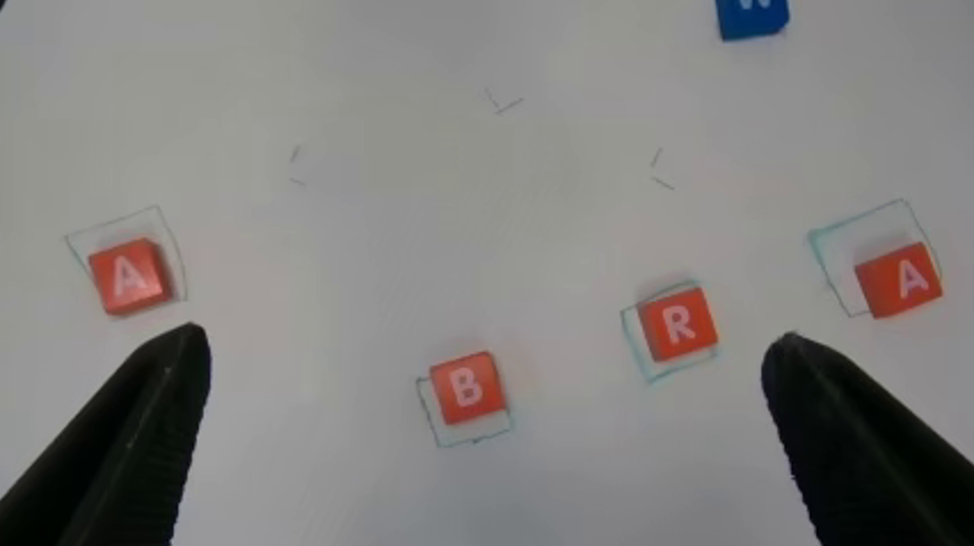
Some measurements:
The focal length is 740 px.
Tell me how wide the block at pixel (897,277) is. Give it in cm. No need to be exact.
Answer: Around 3 cm across.
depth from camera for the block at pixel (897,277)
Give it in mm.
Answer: The block at pixel (897,277) sits about 364 mm away.
